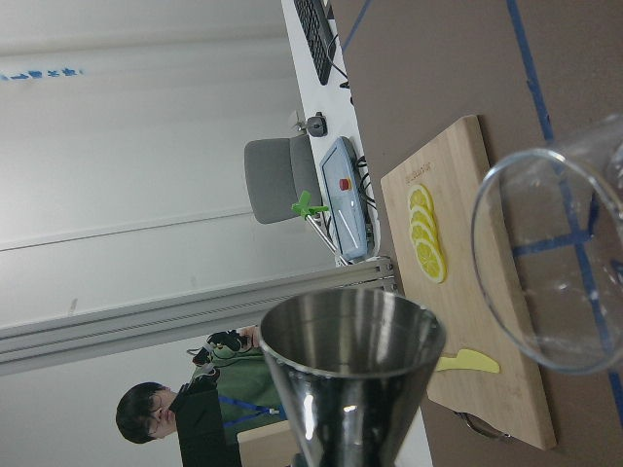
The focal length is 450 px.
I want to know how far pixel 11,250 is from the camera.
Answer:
That's 238.4 centimeters.
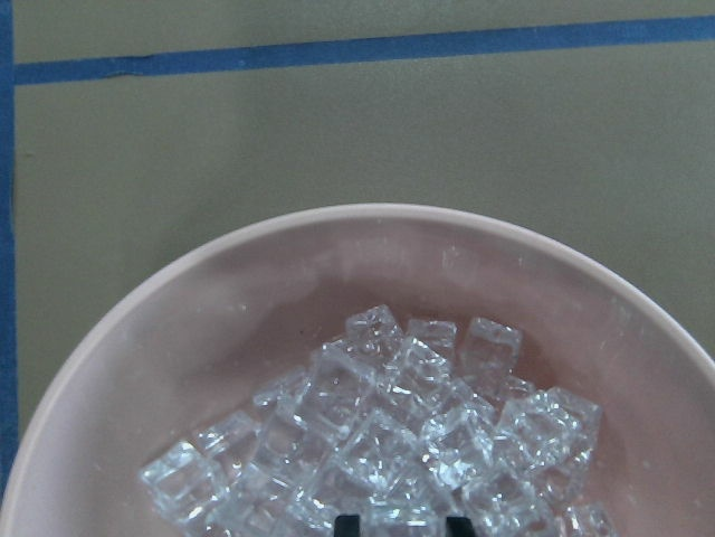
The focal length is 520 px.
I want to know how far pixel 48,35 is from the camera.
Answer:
That's 23.8 centimeters.
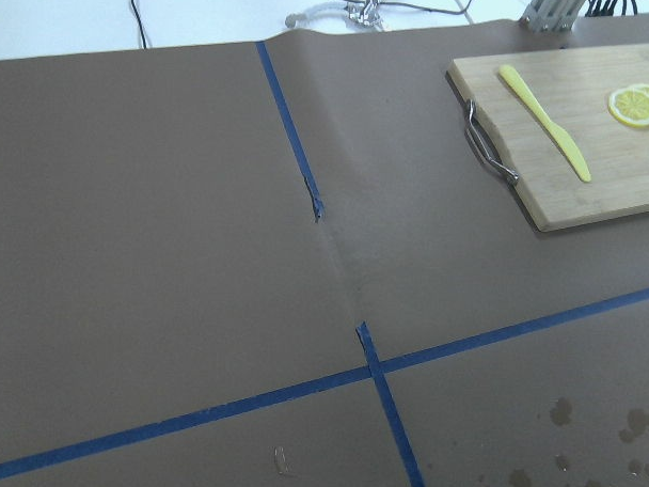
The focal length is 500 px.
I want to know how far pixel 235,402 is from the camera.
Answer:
That's 37.6 centimeters.
